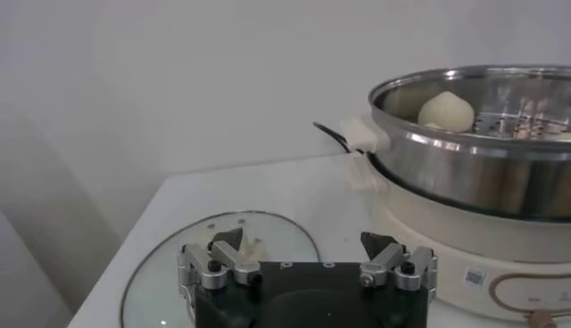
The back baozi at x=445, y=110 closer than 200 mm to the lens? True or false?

False

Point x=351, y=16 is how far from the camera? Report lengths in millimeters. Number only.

577

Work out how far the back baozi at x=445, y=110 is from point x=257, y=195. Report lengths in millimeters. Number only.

369

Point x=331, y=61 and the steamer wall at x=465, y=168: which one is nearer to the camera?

steamer wall at x=465, y=168

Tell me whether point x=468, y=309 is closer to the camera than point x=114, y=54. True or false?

True

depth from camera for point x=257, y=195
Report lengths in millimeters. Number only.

602

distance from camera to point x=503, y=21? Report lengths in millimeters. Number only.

584

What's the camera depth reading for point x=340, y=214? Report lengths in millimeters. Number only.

522

